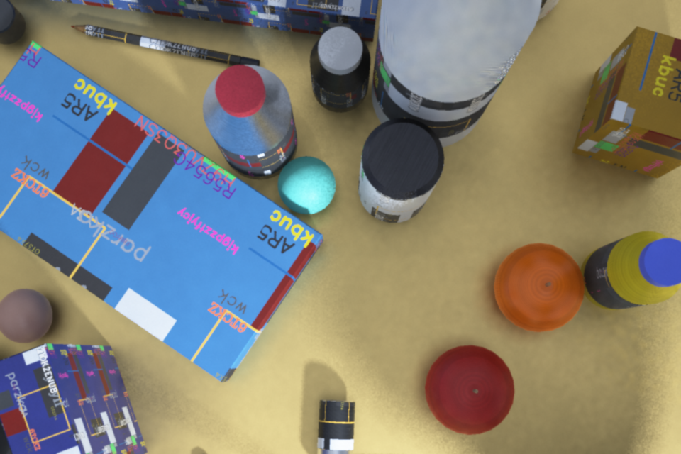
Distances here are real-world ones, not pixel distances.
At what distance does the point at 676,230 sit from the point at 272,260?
30.7 cm

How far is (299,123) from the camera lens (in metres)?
0.84

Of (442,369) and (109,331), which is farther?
(109,331)

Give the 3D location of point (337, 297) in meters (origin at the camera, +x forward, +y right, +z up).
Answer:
(0.824, -0.002, -0.053)

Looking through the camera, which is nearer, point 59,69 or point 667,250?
point 667,250

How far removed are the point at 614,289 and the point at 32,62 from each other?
44.1 cm

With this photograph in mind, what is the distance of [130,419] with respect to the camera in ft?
2.60

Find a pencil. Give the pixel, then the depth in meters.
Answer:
[166,45], 0.838 meters

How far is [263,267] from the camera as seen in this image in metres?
0.78

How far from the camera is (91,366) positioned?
73.2 centimetres

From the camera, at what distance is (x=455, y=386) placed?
760 mm

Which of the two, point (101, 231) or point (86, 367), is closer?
point (86, 367)

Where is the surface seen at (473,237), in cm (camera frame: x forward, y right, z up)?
(82.9, 10.0, -0.8)

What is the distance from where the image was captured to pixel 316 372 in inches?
32.17

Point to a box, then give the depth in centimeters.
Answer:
[142, 215], 78.3 centimeters

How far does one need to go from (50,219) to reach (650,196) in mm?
445

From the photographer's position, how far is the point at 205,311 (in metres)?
0.78

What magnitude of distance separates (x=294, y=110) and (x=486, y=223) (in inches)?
6.68

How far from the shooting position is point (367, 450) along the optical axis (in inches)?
31.91
